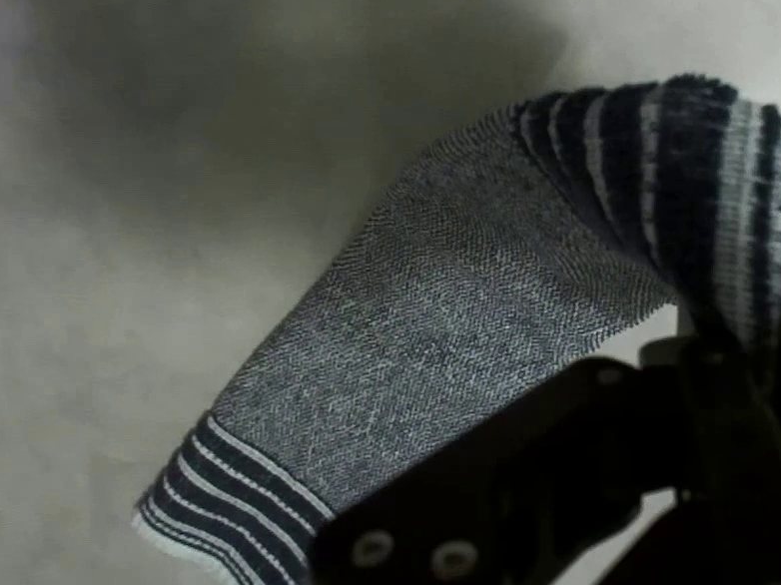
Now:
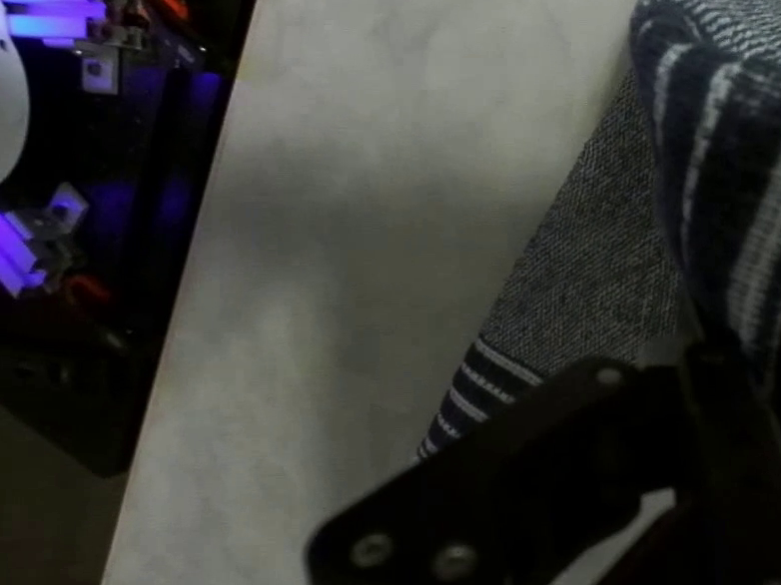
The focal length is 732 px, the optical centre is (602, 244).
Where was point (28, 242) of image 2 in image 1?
out of view
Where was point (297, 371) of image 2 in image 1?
[5, 410]
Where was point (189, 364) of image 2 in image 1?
out of view
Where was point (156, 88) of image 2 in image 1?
out of view
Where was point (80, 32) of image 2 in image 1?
out of view
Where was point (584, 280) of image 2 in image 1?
[319, 386]
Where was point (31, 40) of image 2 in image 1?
out of view
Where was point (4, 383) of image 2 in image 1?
out of view
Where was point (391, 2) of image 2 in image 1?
[138, 69]
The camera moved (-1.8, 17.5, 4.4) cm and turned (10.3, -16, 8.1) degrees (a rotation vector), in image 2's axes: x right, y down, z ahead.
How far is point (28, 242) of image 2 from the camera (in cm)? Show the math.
Same point in image 1: out of view, so can't triangulate
Depth ≈ 59.6 cm
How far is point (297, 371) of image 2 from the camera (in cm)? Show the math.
Same point in image 1: (5, 410)
Lens distortion: small
Corrected for the turn = (5, 410) rotated by (-10.3, 16, -8.1) degrees = (297, 579)
Parallax in y = 579 - 371 = 208 px
Pixels from centre = 579 - 244 = 335 px
Depth = (focal length × move down - pixels from centre × move ahead) / parallax = (732 × 17.5 - 335 × 4.4) / 208 = (12810 - 1474) / 208 = 11336 / 208 = 54.5 cm
